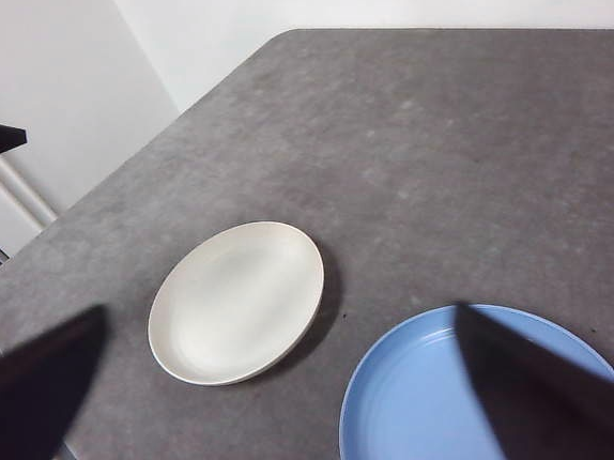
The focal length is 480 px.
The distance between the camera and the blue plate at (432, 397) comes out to 379 mm.
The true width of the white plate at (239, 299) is 199 mm.
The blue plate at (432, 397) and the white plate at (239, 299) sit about 228 mm from each other.
